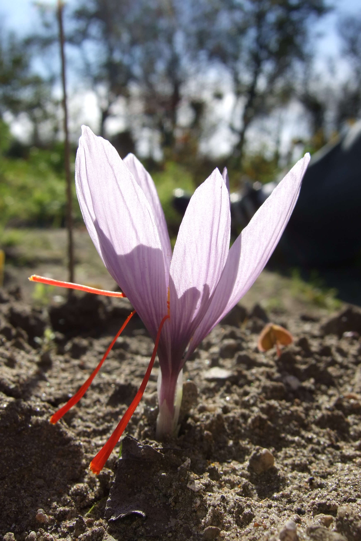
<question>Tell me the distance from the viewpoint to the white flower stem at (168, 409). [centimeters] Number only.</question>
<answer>12.0</answer>
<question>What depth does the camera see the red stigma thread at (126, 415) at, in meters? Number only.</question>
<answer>0.103</answer>
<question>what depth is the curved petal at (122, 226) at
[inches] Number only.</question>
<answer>4.0</answer>
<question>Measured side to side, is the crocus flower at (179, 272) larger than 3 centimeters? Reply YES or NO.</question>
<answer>YES</answer>
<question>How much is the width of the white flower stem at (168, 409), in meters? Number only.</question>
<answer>0.004</answer>
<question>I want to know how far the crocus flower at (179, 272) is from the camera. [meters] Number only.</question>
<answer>0.103</answer>
